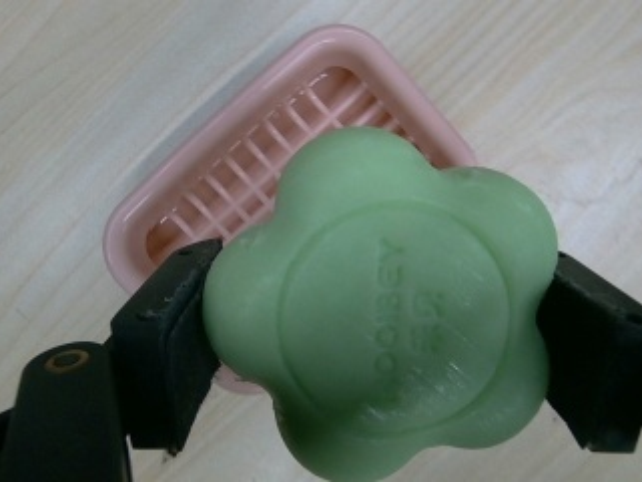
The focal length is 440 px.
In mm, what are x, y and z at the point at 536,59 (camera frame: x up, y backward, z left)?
(76, -181, -91)

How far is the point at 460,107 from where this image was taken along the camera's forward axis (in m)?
0.181

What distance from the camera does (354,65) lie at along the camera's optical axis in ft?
0.514

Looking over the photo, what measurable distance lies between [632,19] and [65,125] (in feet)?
0.788

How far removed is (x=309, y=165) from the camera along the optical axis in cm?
7.3

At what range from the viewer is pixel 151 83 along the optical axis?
6.97 inches

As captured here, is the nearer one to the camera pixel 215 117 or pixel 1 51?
pixel 215 117

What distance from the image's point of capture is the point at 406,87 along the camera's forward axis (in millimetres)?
152

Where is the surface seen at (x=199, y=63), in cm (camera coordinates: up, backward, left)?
(7.2, -17.7, 4.9)

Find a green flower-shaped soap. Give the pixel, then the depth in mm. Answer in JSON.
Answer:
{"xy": [382, 312], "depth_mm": 73}

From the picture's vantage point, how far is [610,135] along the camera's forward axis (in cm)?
18.4

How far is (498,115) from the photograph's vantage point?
0.597 ft

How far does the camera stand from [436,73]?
0.180m

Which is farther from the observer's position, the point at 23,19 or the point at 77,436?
the point at 23,19

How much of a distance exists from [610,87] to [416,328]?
17.3 cm

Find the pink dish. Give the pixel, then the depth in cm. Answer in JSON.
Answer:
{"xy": [233, 171], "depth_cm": 16.4}

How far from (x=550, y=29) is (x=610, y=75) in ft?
0.107

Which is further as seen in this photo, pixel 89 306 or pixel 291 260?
pixel 89 306

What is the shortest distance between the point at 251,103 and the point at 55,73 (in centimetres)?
8.9
